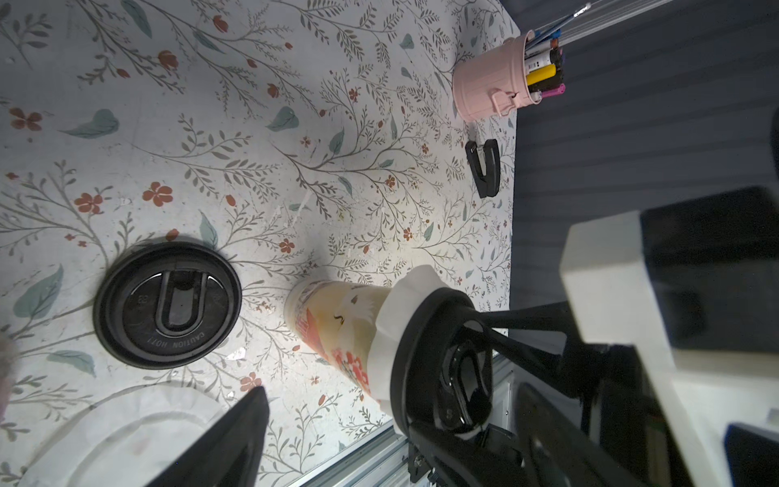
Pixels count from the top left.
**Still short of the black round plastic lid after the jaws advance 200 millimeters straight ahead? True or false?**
false

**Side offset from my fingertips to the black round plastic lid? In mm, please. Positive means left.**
+157

